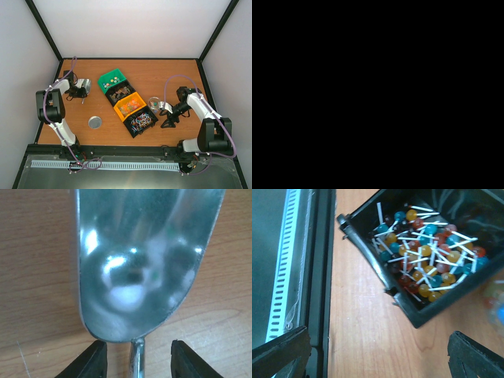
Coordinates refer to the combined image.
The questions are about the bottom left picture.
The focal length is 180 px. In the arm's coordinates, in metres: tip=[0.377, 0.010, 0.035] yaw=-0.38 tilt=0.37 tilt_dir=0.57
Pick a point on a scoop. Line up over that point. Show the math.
Scoop: pixel (140, 253)
Going straight down, the gripper lands at: (133, 338)
Error right in the image ≈ 0.005 m
Error up in the image ≈ 0.052 m
Image right, in the arm's axes = (cos(yaw), sin(yaw)) = (cos(-0.38), sin(-0.38)) = (0.929, -0.371)
Image up, in the arm's axes = (-sin(yaw), cos(yaw)) = (0.371, 0.929)
Move = error right · image right + error up · image up = 0.005 · (0.929, -0.371) + 0.052 · (0.371, 0.929) = (0.024, 0.046) m
New position = tip + move = (0.377, 0.010) + (0.024, 0.046) = (0.401, 0.056) m
Distance to move = √(0.024² + 0.046²) = 0.052 m
Already lined up (within 0.02 m)? 0.052 ≥ 0.02, so no
